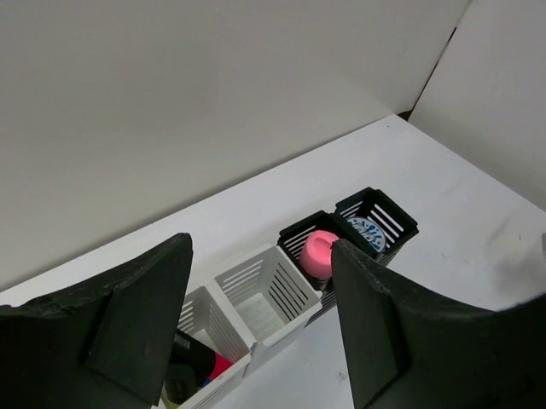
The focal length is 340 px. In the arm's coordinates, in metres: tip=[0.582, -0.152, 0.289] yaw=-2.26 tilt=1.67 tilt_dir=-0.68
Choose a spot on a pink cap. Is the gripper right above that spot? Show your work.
Pink cap: pixel (316, 259)
Where the gripper would land: (232, 372)
Offset right in the image ≈ 0.071 m
Offset up in the image ≈ 0.105 m
Image right, in the arm's axes = (cos(yaw), sin(yaw)) = (cos(-2.26), sin(-2.26)) = (-0.636, -0.772)
Image up, in the arm's axes = (-sin(yaw), cos(yaw)) = (0.772, -0.636)
Move = offset right × image right + offset up × image up = 0.071 × (-0.636, -0.772) + 0.105 × (0.772, -0.636) = (0.036, -0.122) m
Goal = tip + move = (0.582, -0.152) + (0.036, -0.122) = (0.618, -0.274) m
Distance to move = √(0.036² + (-0.122)²) = 0.127 m
Lined up (within 0.02 m)? 0.127 ≥ 0.02, so no
